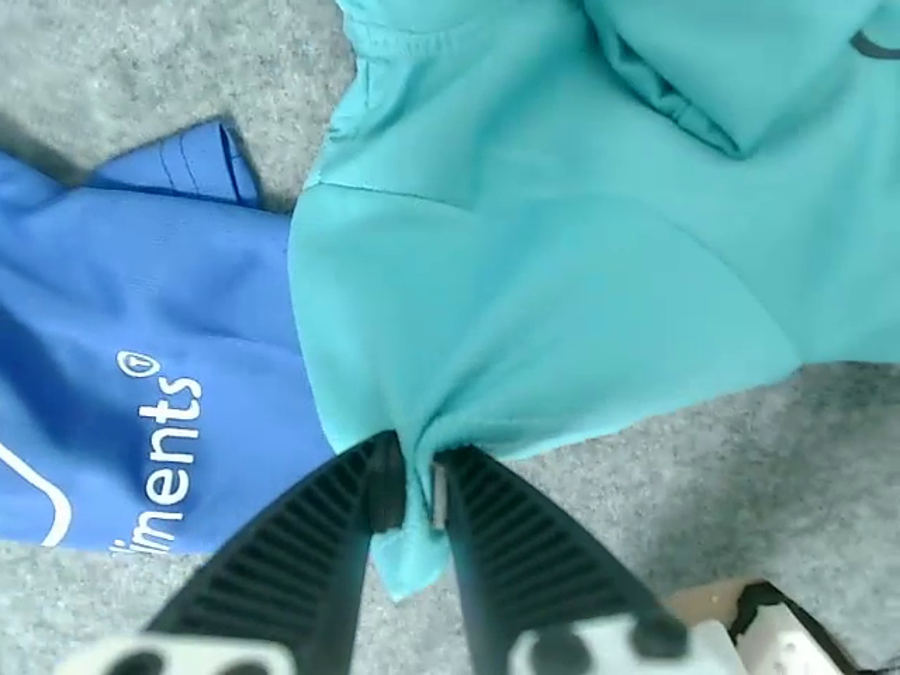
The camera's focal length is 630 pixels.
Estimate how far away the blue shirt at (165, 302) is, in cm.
21.1
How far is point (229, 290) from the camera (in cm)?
19.7
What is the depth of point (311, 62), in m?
0.18
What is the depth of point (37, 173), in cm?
18.5
